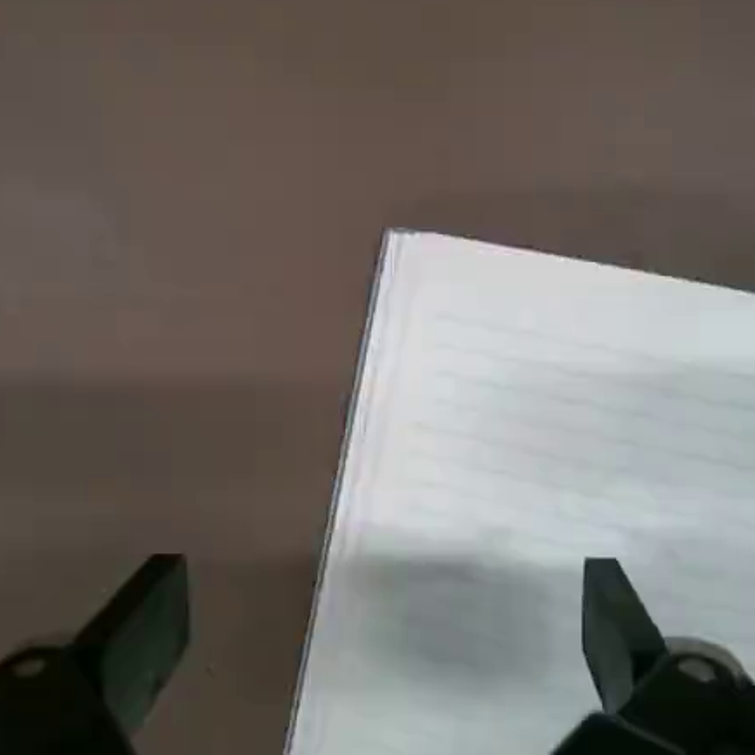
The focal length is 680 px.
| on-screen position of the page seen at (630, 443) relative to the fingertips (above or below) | above |
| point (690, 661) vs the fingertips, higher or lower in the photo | lower |
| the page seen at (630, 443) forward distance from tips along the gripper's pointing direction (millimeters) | 44 |
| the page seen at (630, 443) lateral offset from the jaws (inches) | 2.7 right |
